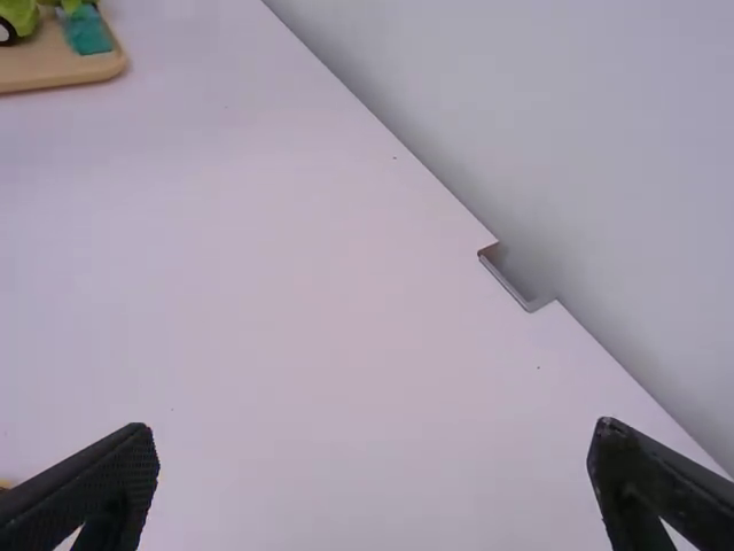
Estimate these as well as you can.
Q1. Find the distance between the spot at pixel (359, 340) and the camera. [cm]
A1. Around 30 centimetres

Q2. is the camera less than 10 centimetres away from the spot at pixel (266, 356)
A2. No

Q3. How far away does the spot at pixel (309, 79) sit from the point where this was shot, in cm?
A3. Around 48 centimetres

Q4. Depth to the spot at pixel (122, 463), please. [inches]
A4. Around 3 inches

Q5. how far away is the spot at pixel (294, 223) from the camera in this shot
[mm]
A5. Around 350 millimetres

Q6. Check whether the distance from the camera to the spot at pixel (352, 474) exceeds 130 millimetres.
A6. Yes

